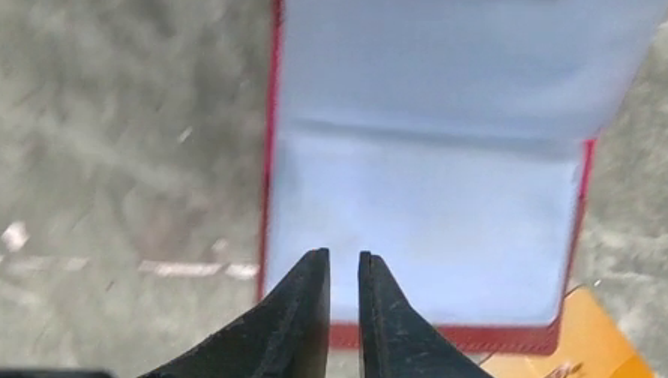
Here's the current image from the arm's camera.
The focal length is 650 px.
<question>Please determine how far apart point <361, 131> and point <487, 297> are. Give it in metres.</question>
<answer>0.069 metres</answer>
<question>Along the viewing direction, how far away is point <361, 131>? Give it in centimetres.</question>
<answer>19.2 centimetres</answer>
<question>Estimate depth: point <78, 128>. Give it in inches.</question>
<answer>7.6 inches</answer>
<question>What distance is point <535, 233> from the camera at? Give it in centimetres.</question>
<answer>20.1 centimetres</answer>
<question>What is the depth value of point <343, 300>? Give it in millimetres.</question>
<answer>210 millimetres</answer>
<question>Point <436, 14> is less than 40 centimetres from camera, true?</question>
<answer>Yes</answer>
